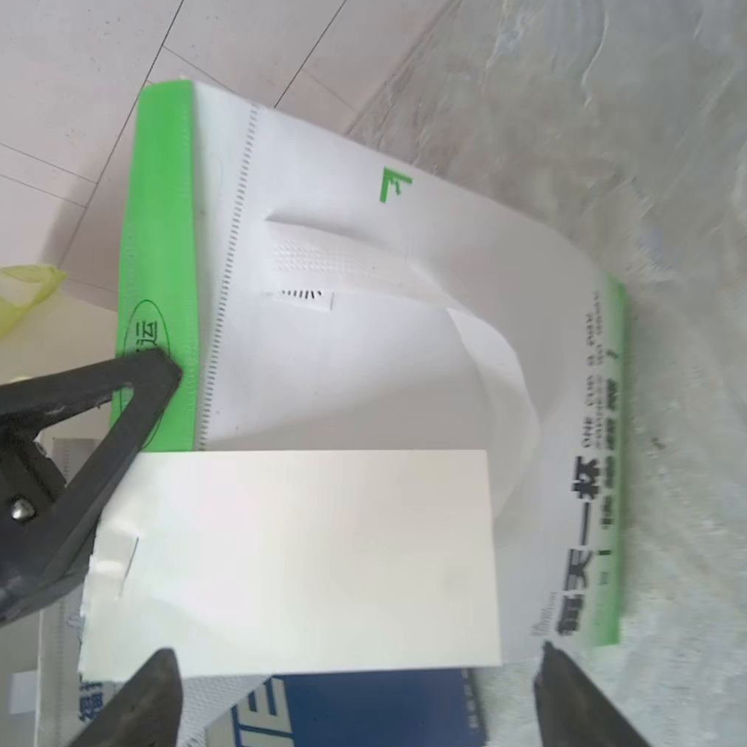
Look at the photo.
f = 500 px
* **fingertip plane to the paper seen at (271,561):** 7.0cm.
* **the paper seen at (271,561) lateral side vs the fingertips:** Left.
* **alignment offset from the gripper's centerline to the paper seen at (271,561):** Left 3.1cm, then down 4.3cm.
